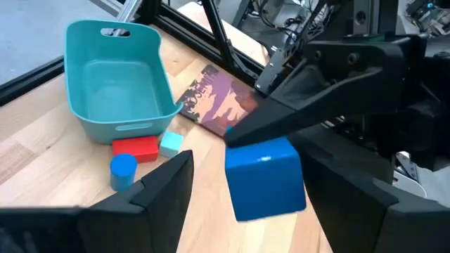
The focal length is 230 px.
Seen from the wrist camera, the light cyan block at (170,143) is offset from the fingertips by 9.3 cm to the left.
Expressed in the hand's own frame, the displacement to the teal tray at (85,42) is 24.1 cm to the left, 5.2 cm up and 30.1 cm forward.
Using the gripper's own axes, the move from the fingertips to the upright dark blue cylinder is 13.7 cm to the left, 9.6 cm down and 14.9 cm forward.
Moving straight along its axis, the tool tip reaches the level of the red block at (135,147) after 19.5 cm.
Counting only the direction the gripper points, the light cyan block at (170,143) is ahead of the jaw tips by 21.8 cm.
The sideways correction needed to align the end effector with the blue cube is 0.7 cm to the right.
